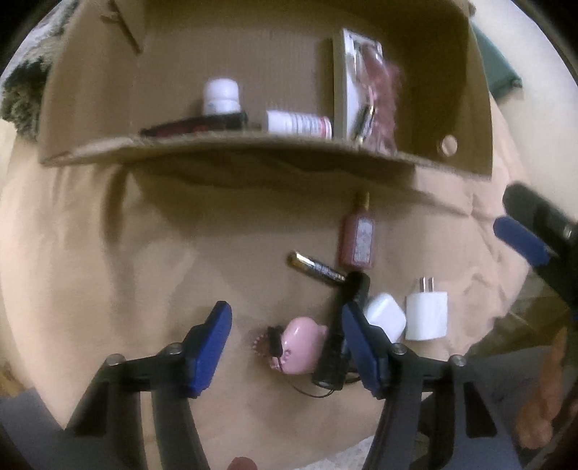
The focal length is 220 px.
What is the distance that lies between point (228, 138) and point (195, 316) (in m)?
0.108

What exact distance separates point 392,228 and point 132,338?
0.717 ft

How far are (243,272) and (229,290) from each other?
1.5 centimetres

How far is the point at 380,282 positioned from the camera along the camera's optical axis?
0.559ft

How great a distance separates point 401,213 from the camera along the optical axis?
18.5 centimetres

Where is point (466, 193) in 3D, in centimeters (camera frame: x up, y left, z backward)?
(7.3, -25.3, -23.2)

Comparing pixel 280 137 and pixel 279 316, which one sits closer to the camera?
pixel 280 137

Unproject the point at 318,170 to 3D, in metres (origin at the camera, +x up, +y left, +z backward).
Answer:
(0.058, -0.024, -0.163)

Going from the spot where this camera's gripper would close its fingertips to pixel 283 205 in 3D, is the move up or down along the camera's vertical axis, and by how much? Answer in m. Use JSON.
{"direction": "up", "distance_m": 0.063}

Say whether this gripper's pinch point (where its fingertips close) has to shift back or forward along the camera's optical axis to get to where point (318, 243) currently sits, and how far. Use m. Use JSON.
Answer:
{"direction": "forward", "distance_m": 0.027}

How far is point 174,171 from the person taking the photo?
131 mm

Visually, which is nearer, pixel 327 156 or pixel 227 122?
pixel 227 122

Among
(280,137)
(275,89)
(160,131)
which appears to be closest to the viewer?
(280,137)

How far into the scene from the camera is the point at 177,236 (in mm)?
128

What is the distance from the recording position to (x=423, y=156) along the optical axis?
0.192 metres

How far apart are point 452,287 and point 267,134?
252 mm

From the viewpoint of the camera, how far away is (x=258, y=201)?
14.7 centimetres

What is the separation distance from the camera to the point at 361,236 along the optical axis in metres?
0.162

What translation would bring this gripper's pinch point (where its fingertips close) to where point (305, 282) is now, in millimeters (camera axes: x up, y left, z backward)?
(10, -13, -21)

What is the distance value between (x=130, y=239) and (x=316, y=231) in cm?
12.8

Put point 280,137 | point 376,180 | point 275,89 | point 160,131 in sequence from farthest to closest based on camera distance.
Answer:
point 376,180, point 275,89, point 160,131, point 280,137

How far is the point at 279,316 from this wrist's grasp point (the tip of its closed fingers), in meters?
0.018

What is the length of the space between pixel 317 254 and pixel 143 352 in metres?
0.139

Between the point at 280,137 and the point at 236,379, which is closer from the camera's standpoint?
the point at 280,137

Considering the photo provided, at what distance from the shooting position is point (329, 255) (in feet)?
0.522

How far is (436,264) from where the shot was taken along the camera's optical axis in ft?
0.640

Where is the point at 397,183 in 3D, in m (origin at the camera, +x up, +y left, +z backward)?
(0.059, -0.105, -0.188)
